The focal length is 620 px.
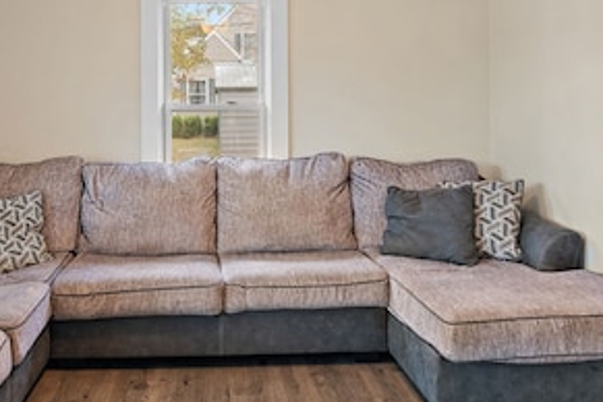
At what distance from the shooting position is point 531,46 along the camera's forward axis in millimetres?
3764

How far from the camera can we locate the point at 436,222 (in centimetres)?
354

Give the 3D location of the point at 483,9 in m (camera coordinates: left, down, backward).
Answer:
(-1.21, -1.30, -4.21)

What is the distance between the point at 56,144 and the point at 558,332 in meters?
2.98

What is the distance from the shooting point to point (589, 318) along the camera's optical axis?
278cm

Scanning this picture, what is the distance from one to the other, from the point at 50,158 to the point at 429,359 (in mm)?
2537

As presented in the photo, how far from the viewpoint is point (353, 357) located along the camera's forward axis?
11.3 feet

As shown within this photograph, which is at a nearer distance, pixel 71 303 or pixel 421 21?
pixel 71 303

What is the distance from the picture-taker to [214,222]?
3.75 m

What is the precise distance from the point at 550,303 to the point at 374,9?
85.9 inches

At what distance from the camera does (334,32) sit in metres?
4.07

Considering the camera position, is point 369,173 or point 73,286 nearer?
point 73,286

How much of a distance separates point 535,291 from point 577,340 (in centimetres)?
27

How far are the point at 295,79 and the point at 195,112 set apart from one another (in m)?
0.70

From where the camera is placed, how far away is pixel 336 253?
369 cm

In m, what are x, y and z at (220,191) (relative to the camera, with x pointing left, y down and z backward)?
(0.50, -0.07, -3.77)

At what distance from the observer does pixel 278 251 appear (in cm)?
371

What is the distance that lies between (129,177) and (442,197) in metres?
1.82

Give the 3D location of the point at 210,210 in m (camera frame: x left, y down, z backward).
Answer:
(0.56, 0.05, -3.74)

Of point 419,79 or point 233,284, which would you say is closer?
point 233,284

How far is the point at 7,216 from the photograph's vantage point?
10.7 ft
